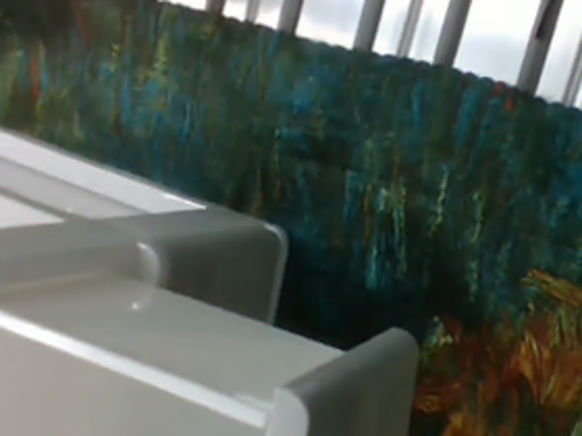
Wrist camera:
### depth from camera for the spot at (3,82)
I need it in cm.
The depth is 52.6 cm.

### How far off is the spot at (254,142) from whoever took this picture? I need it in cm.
I'd say 45.5 cm.

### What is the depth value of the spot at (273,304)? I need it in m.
0.453 m or so.

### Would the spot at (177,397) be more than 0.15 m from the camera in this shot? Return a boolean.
True

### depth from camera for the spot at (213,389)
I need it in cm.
Close to 25.9 cm.

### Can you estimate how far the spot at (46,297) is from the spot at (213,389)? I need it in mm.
Around 79 mm.

